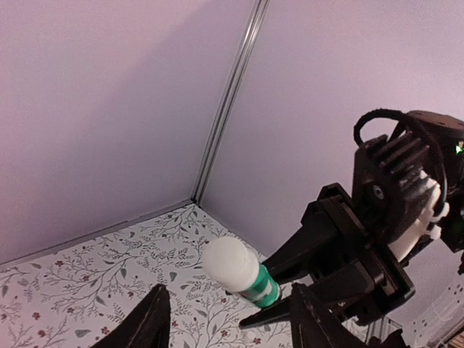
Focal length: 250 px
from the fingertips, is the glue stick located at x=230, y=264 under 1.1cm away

nope

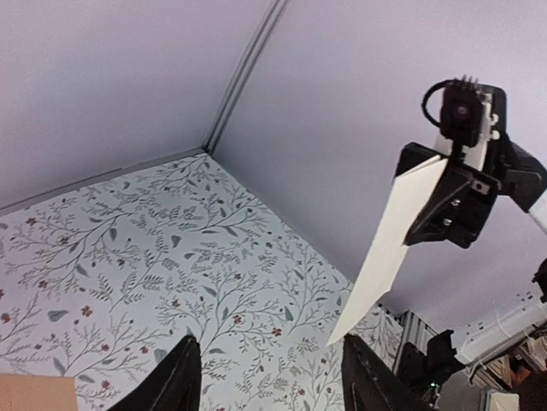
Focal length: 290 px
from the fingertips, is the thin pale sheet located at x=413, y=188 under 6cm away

nope

